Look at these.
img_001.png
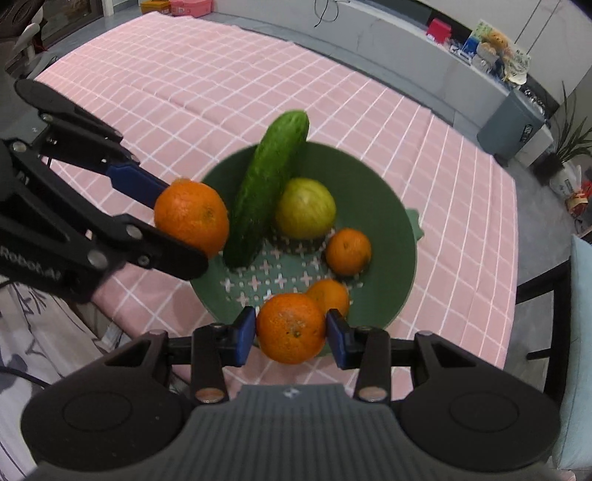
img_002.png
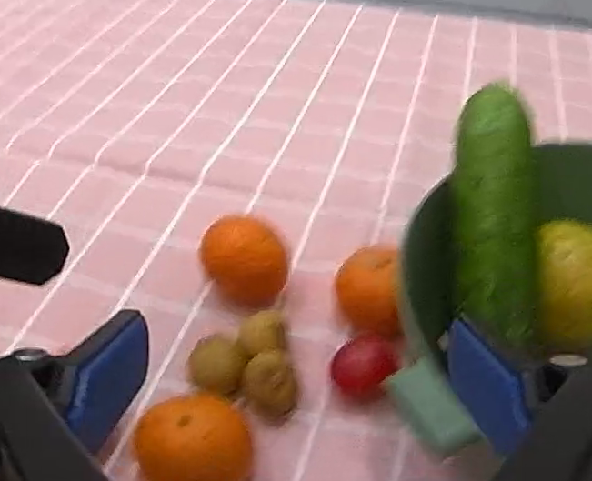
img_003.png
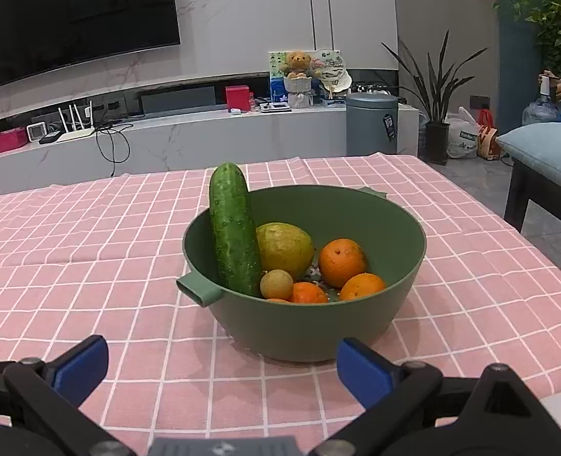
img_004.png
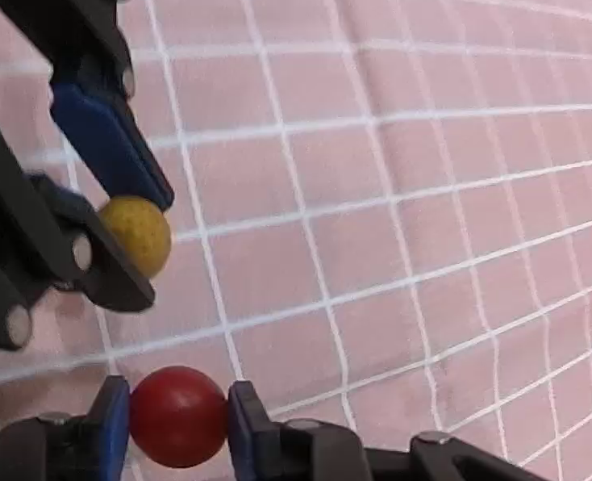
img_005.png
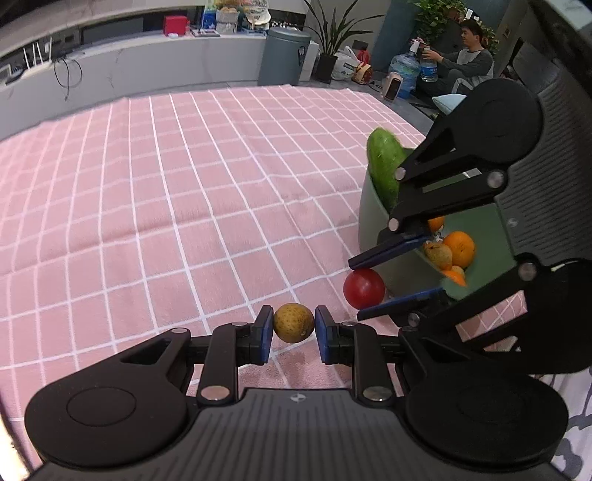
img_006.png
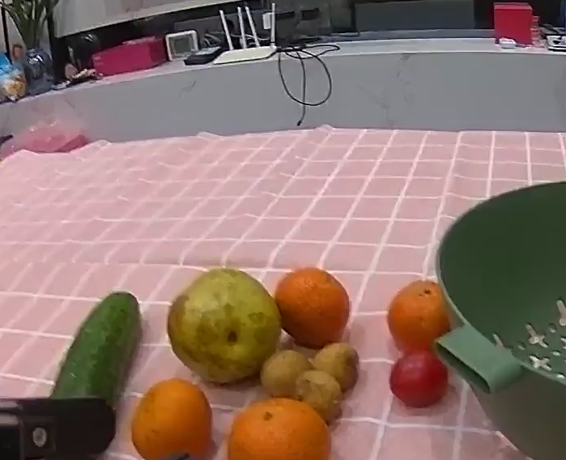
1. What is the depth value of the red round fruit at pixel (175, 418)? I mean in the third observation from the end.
13.2 centimetres
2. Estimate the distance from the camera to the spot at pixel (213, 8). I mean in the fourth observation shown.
25.3 centimetres
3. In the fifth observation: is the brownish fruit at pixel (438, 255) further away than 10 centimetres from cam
Yep
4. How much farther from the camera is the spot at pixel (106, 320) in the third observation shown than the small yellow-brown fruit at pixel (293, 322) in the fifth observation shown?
18.6 centimetres
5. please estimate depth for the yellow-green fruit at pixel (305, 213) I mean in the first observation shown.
24.8 centimetres
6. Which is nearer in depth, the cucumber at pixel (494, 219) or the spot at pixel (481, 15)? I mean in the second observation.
The cucumber at pixel (494, 219)
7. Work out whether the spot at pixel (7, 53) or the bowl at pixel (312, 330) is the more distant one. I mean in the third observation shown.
The spot at pixel (7, 53)
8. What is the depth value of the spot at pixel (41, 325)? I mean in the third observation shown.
32.0 centimetres
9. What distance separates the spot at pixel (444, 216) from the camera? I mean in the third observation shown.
49.7 centimetres
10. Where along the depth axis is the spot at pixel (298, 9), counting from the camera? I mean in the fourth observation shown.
27.4 centimetres
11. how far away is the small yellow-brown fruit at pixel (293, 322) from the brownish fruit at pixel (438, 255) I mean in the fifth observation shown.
16.4 centimetres
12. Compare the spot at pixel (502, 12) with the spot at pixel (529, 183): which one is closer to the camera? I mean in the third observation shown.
The spot at pixel (529, 183)
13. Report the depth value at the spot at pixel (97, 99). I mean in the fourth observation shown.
12.8 centimetres
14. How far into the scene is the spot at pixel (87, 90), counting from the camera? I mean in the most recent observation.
210.6 centimetres
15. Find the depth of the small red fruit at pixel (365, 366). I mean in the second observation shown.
28.9 centimetres
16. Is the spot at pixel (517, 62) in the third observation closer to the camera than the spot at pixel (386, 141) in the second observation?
Nope
